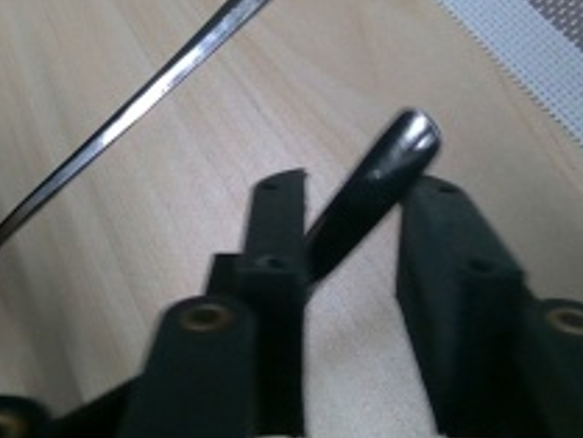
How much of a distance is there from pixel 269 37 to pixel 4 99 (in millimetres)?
104

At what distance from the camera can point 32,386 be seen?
0.18m

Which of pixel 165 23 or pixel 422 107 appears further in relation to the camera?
pixel 165 23

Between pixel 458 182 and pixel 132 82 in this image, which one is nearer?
pixel 458 182

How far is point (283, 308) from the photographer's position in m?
0.07

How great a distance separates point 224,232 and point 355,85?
53 mm

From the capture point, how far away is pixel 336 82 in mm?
159

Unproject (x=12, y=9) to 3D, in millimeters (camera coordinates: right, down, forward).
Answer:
(-104, -78, 219)

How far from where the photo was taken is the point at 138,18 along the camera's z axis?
192mm

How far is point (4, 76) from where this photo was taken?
213 mm

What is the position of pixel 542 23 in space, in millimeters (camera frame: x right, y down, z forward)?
(59, -46, 139)

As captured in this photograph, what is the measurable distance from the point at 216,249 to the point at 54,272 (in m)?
0.06

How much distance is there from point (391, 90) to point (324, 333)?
0.06 meters

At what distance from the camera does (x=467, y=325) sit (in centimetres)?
7.3

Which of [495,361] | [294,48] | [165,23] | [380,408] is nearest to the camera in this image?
[495,361]

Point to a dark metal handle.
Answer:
(372, 188)

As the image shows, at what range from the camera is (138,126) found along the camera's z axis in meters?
0.18

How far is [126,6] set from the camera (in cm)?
19.5
